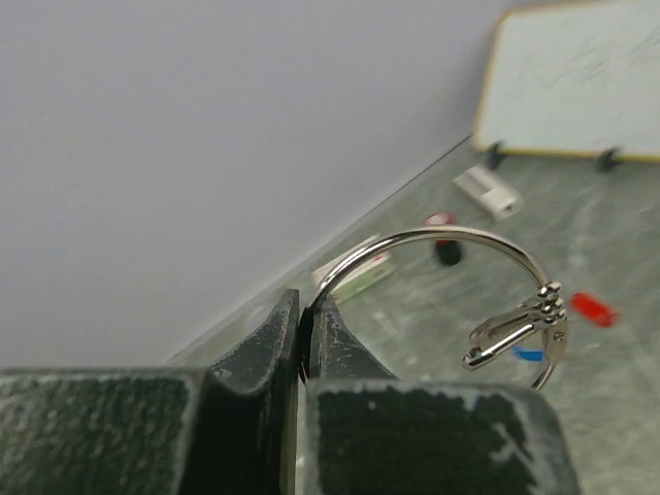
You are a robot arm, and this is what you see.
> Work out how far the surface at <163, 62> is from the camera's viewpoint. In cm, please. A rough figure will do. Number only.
46
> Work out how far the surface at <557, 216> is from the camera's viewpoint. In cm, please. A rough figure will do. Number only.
53
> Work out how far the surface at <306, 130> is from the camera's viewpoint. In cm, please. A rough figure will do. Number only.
58
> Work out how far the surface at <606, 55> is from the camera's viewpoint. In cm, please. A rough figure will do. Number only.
53
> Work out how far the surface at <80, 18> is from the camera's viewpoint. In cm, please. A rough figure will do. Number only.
40
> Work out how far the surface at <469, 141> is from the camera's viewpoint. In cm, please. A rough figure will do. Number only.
68
